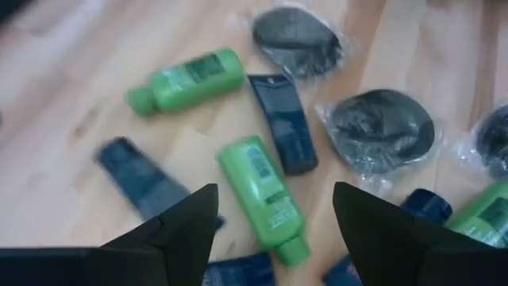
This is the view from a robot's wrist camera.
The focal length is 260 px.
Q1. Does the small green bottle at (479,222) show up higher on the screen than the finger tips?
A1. no

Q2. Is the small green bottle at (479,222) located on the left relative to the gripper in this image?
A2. no

